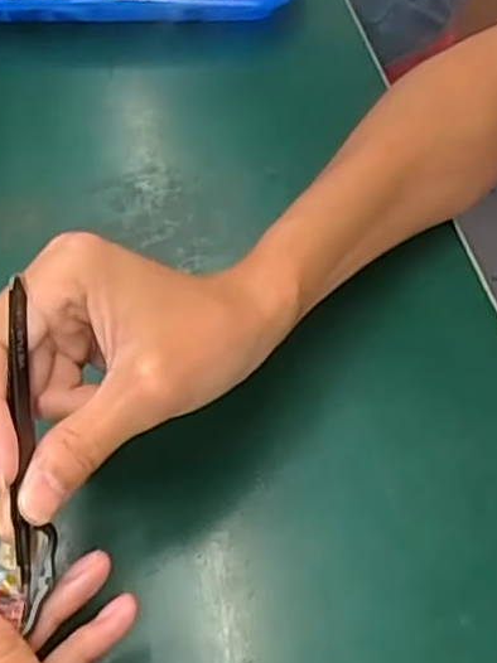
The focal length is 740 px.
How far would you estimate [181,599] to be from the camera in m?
0.320

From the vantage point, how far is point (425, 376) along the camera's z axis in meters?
0.375

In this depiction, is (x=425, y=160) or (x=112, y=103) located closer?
(x=425, y=160)

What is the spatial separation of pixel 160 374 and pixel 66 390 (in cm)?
4.8

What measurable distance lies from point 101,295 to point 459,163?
0.212 metres

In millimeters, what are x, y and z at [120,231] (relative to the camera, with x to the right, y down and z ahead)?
(-75, -59, 427)

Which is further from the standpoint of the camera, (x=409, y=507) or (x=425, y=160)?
(x=425, y=160)

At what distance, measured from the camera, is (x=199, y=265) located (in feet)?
1.339

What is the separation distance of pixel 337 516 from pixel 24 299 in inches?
6.56

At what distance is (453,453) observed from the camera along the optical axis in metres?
0.351

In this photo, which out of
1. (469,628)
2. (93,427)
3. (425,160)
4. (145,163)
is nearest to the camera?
(93,427)

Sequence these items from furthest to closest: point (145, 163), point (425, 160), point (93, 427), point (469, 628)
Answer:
1. point (145, 163)
2. point (425, 160)
3. point (469, 628)
4. point (93, 427)

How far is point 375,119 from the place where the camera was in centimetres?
39.2

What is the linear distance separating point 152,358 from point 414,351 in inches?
6.52

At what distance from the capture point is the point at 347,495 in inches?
13.33

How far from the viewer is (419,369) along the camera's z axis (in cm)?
37.7

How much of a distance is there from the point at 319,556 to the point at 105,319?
140 millimetres

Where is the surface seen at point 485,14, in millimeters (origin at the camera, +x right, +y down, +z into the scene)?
(483, -651, 1497)

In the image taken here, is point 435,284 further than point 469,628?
Yes

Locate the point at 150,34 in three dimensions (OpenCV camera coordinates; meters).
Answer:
(-0.072, -0.217, 0.525)

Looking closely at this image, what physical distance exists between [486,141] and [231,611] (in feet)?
0.869

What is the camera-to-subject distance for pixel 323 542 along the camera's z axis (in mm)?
329

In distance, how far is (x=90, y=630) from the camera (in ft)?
0.882
